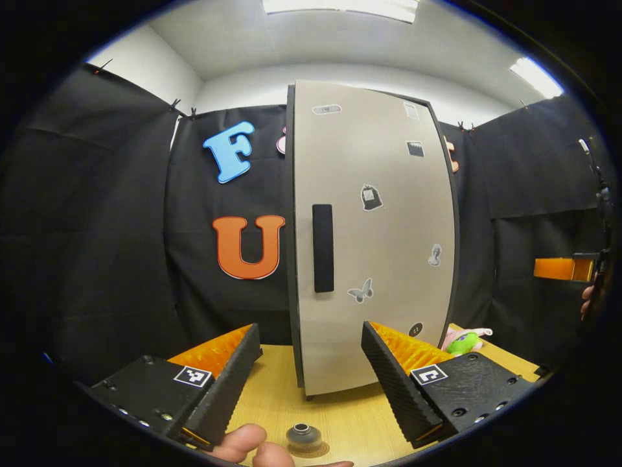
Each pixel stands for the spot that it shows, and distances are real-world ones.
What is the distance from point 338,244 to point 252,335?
19.2 cm

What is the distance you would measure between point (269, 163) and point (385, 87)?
889 millimetres

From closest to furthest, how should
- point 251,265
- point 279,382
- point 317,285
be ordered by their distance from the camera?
point 317,285 < point 279,382 < point 251,265

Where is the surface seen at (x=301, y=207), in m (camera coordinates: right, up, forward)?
(-0.013, 0.041, 0.284)

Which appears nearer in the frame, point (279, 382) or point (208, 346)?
point (208, 346)

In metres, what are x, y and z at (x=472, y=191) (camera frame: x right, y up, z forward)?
(0.851, 0.255, 0.834)

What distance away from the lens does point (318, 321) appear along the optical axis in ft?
0.93

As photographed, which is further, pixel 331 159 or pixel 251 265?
pixel 251 265

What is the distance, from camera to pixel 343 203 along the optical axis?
292mm

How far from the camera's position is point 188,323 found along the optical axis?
2.427ft

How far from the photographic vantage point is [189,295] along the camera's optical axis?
74.4 centimetres

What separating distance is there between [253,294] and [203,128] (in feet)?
2.97

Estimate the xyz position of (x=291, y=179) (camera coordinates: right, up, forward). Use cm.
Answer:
(-2.7, 8.8, 28.5)

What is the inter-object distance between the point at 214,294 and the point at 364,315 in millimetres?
678

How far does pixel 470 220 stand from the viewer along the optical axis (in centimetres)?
82.8

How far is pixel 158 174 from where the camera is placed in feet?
2.24

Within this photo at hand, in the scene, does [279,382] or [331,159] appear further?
[279,382]

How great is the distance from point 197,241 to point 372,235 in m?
0.72

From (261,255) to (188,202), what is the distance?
0.41 m

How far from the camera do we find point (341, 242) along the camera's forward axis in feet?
0.95

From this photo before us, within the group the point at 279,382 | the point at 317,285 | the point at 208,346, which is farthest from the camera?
the point at 279,382

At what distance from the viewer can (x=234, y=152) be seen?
0.79 metres

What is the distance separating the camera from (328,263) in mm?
284
